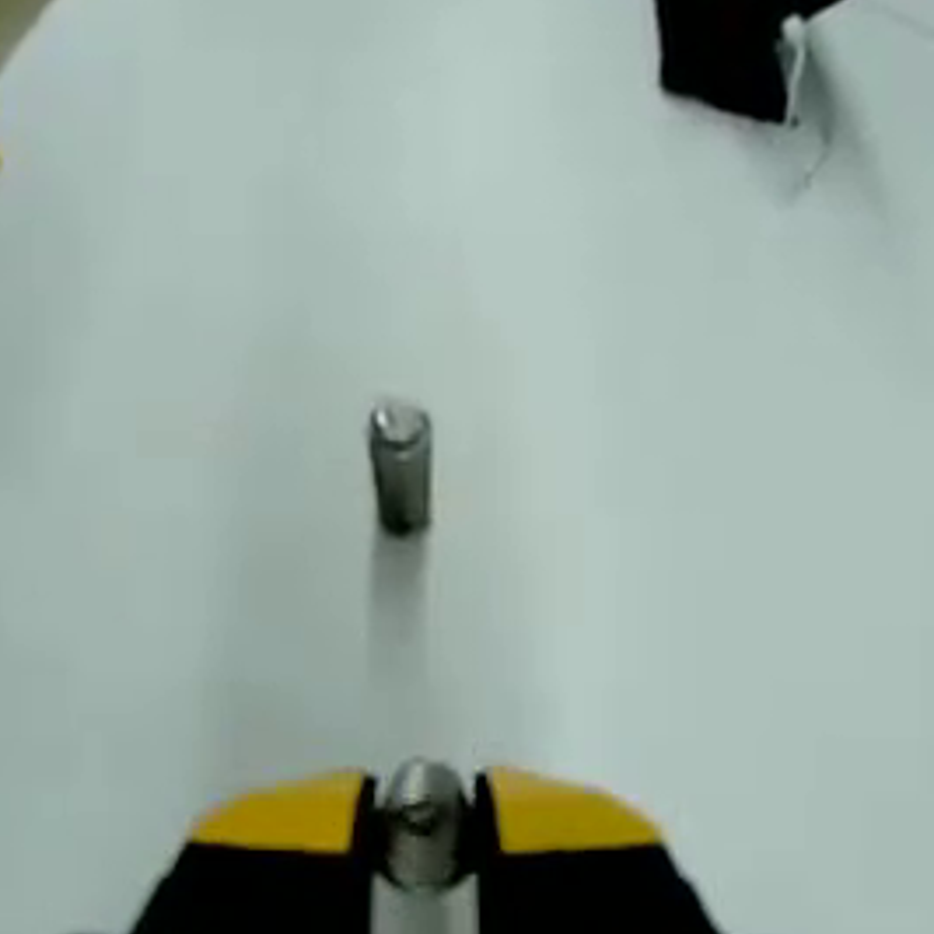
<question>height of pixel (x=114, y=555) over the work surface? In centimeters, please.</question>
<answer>Pixel (x=114, y=555) is 0.0 centimeters above the work surface.</answer>
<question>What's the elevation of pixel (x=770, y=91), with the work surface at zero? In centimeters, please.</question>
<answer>Pixel (x=770, y=91) is 1.6 centimeters above the work surface.</answer>
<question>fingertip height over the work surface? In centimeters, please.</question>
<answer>The fingertips are 6.3 centimeters off the work surface.</answer>
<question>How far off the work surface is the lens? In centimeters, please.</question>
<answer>The lens's height over the work surface is 20.3 centimeters.</answer>
